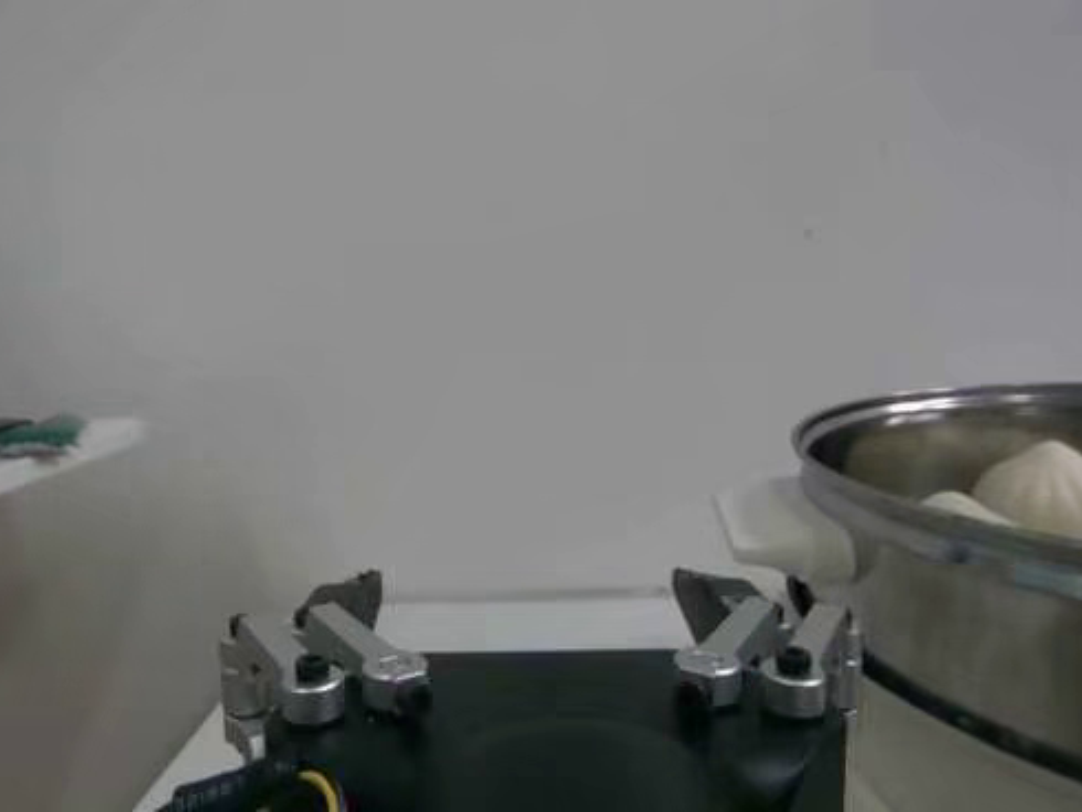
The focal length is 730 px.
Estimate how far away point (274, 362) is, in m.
0.685
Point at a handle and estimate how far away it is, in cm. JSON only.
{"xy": [778, 530], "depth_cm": 29.5}
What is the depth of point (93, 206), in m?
0.674
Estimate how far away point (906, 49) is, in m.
0.576
